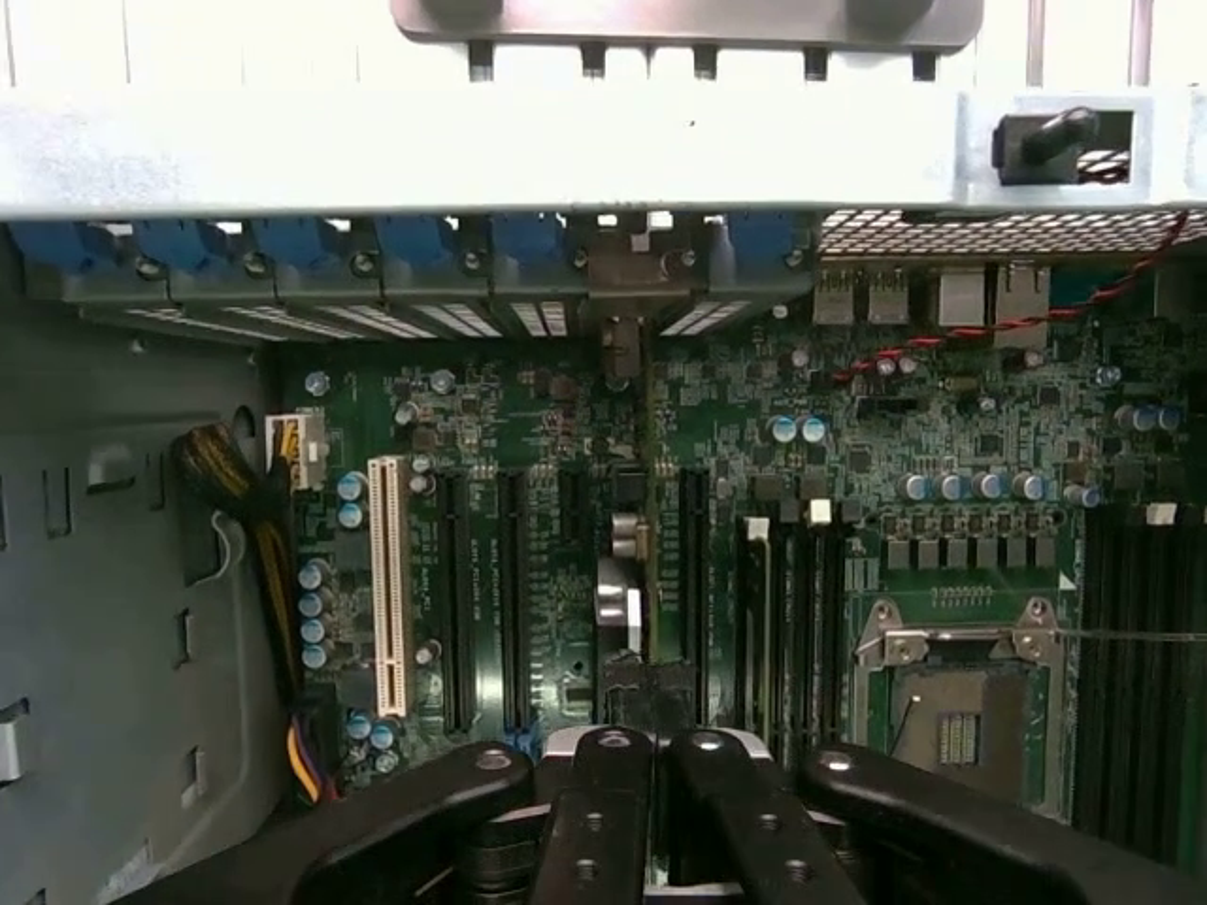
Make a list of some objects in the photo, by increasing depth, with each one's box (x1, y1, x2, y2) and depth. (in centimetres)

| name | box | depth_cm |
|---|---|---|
| black cable bundle | [170, 422, 334, 803] | 18.1 |
| green motherboard | [281, 305, 1207, 867] | 25.1 |

